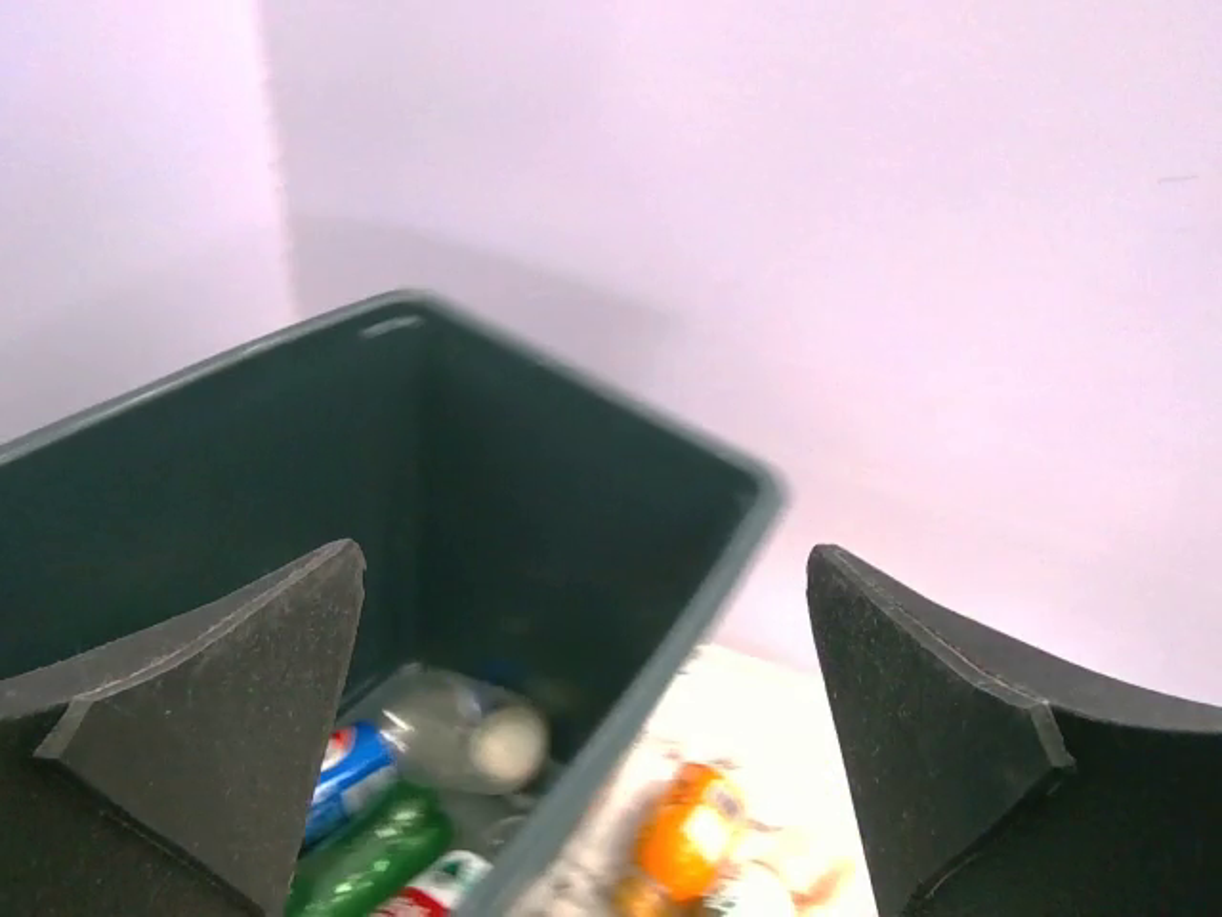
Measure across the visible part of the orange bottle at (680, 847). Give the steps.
Physical size: about 5.9 cm
Endpoints: (644, 827), (719, 869)
Apparent size = sqrt((719 - 644)^2 + (869 - 827)^2) = 86 px
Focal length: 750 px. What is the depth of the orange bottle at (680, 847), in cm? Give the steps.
Distance = focal length * physical size / apparent size = 750 * 5.9 / 86 = 51.5 cm
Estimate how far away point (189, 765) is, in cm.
9.0
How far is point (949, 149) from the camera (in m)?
0.43
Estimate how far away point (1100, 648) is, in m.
0.61
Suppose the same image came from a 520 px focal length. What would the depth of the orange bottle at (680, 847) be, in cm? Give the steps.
Distance = focal length * physical size / apparent size = 520 * 5.9 / 86 = 35.7 cm
